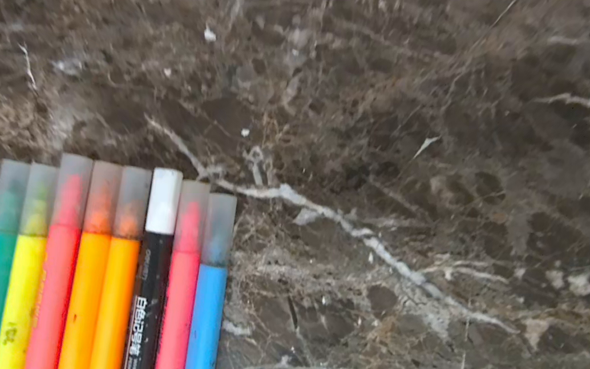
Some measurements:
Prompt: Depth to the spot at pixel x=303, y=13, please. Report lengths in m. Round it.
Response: 0.23 meters

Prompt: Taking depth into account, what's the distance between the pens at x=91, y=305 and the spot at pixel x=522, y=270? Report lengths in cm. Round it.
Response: 23 centimeters

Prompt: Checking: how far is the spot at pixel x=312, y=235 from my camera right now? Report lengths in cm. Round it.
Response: 21 centimeters

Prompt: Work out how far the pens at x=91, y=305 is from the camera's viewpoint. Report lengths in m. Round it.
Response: 0.19 meters

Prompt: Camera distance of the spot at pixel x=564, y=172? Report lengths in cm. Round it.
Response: 23 centimeters

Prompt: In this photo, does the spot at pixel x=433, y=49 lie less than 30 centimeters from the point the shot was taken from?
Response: yes

